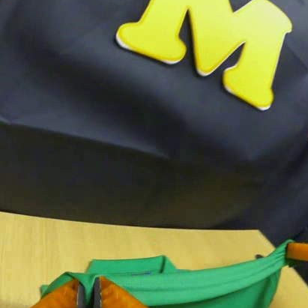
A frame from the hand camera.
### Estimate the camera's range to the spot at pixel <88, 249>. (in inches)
The depth is 13.4 inches.

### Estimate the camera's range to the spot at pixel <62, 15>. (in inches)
The depth is 10.0 inches.

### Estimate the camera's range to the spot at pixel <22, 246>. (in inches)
The depth is 11.1 inches.

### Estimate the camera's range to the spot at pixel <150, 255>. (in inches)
The depth is 15.5 inches.

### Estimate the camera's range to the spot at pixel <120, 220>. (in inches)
The depth is 17.3 inches.

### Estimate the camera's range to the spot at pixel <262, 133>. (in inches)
The depth is 18.7 inches.

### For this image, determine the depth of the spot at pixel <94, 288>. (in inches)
Looks like 4.3 inches.

